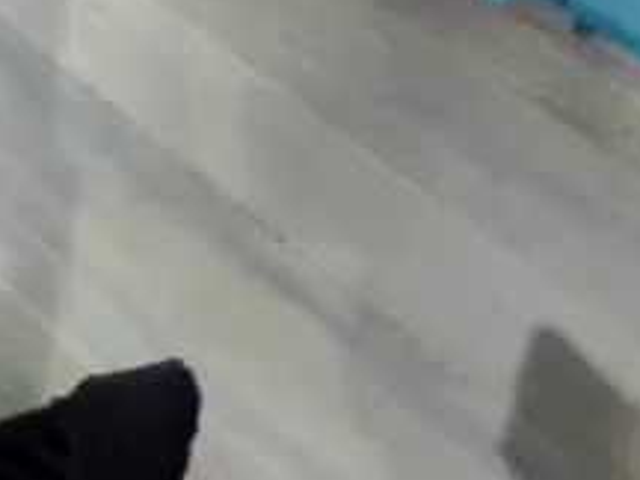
Camera distance of the spot at pixel <57, 265>? Reply in plain English. That's 466 mm.
Tell me the distance from the viewpoint to the spot at pixel <125, 105>. Reply in plain English. It's 448 mm away.
does the spot at pixel <84, 28> sit closer to the lens than the spot at pixel <487, 383> does no
Is the spot at pixel <140, 102> more distant from the camera than 890 mm? no
What distance is there between the spot at pixel <336, 28> and the spot at pixel <487, 383>? Reply in plain English. They're about 140 mm apart.
